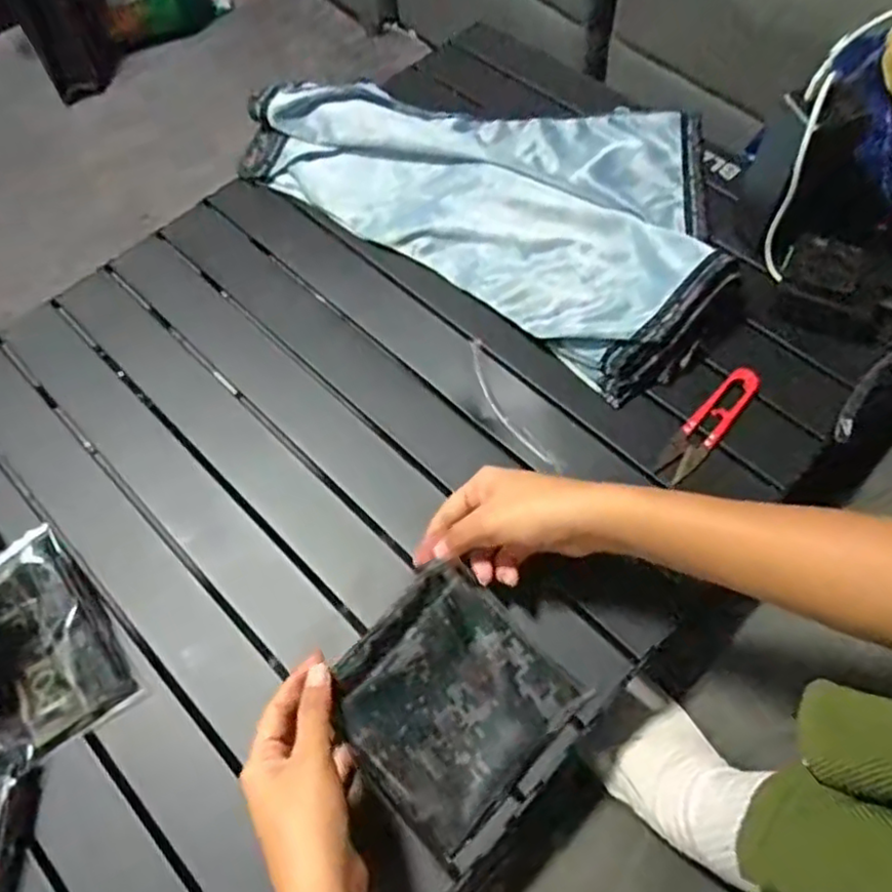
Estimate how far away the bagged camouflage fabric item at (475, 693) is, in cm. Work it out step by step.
Edge pixels: (515, 627), (372, 785)
Actual size: about 13.6 cm
Size in pixels = sqrt((515 - 372)^2 + (785 - 627)^2) = 213 px
Focal length: about 670 px
Distance = focal length * actual size / size in pixels = 670 * 13.6 / 213 = 42.8 cm
